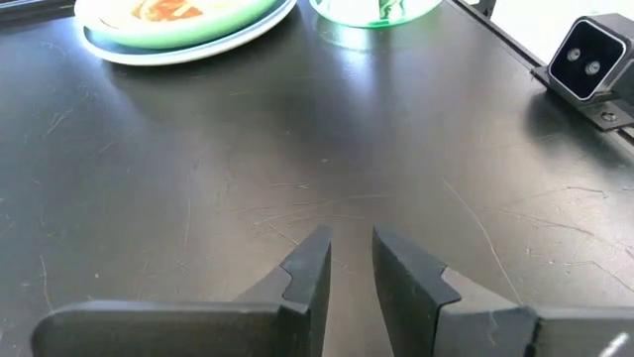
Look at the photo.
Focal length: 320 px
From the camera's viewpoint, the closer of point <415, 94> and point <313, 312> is point <313, 312>.
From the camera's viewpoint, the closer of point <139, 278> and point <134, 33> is point <139, 278>.
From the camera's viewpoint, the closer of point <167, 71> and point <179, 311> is point <179, 311>.
